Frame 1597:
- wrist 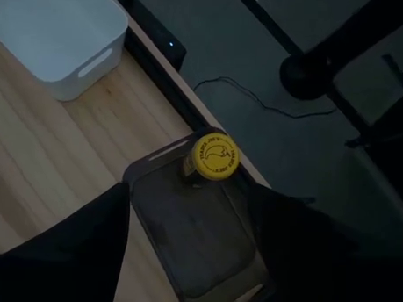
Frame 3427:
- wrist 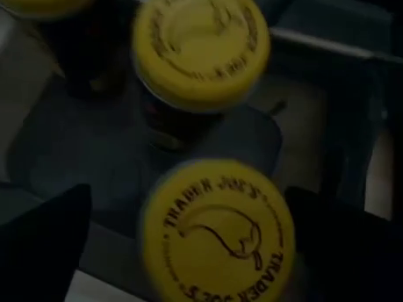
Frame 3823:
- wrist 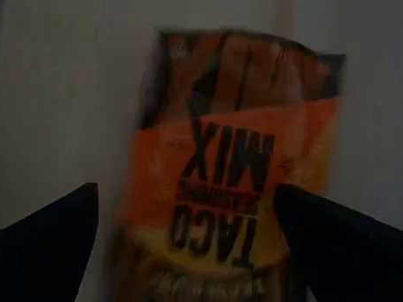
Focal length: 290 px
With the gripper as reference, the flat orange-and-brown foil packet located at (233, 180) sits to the right.
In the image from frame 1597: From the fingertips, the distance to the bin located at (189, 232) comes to 29.5 cm.
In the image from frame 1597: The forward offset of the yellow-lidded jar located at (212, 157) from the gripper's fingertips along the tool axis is 18.0 cm.
